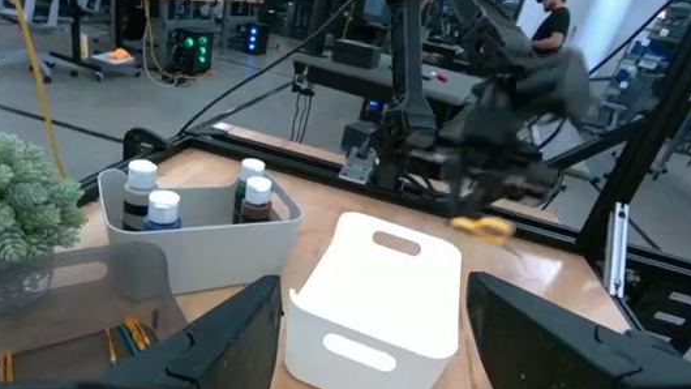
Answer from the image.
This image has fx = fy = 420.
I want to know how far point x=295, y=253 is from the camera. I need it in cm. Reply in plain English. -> Somewhere near 53.2 cm.
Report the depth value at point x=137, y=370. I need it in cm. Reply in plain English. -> It's 5.9 cm away.
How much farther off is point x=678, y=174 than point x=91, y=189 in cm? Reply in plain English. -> Roughly 460.7 cm farther from the camera.
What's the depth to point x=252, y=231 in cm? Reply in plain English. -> Roughly 41.1 cm from the viewpoint.
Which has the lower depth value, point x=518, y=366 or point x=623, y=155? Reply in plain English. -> It looks like point x=518, y=366 is nearer.
